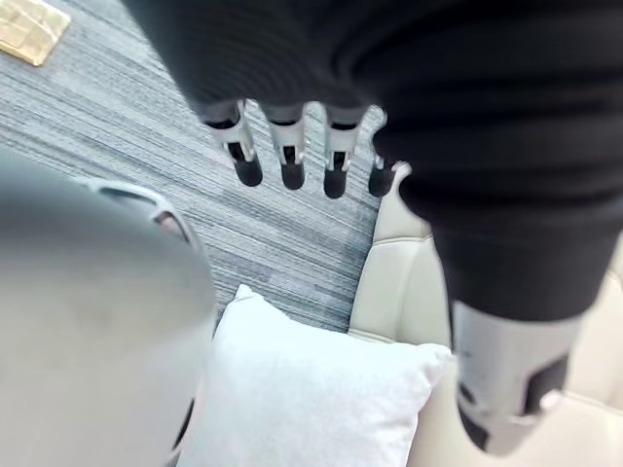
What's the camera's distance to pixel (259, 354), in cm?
~43.6 centimetres
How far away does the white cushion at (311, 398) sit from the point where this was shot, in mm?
~355 millimetres
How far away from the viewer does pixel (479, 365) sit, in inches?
~3.2 inches
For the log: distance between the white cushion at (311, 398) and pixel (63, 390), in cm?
~26.4 centimetres
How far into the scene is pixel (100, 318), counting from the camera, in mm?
~166 millimetres
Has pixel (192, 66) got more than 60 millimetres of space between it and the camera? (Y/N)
Y
